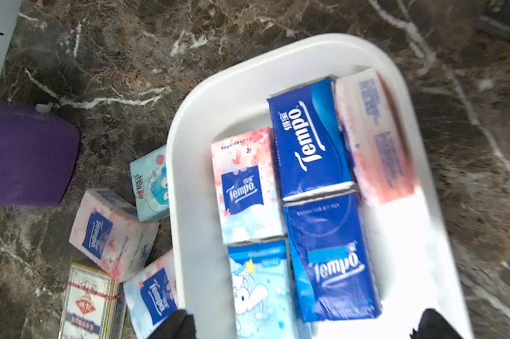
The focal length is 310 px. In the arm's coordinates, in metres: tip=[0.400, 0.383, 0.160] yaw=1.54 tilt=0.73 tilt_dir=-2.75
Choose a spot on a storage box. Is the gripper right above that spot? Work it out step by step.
Storage box: pixel (432, 233)
Where the gripper would land: (361, 264)
Error right in the image ≈ 0.041 m
Error up in the image ≈ 0.021 m
Image right, in the arm's axes = (cos(yaw), sin(yaw)) = (cos(1.54), sin(1.54)) = (0.031, 1.000)
Image up, in the arm's axes = (-sin(yaw), cos(yaw)) = (-1.000, 0.031)
Move = error right × image right + error up × image up = 0.041 × (0.031, 1.000) + 0.021 × (-1.000, 0.031) = (-0.020, 0.042) m
Target = tip + move = (0.400, 0.383) + (-0.020, 0.042) = (0.380, 0.425) m
Length of the move = √((-0.020)² + 0.042²) = 0.047 m
Lined up (within 0.02 m)? 0.047 ≥ 0.02, so no
